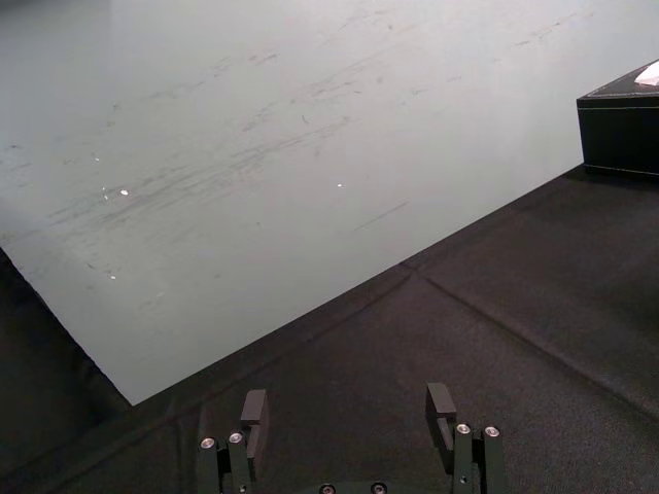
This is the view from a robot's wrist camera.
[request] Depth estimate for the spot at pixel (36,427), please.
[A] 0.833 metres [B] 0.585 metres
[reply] B
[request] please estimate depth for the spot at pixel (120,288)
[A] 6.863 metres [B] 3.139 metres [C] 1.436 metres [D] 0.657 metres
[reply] D
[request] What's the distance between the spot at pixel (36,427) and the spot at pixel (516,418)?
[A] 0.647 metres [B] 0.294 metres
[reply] A
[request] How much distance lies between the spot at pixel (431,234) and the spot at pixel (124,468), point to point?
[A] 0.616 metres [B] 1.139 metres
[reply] A
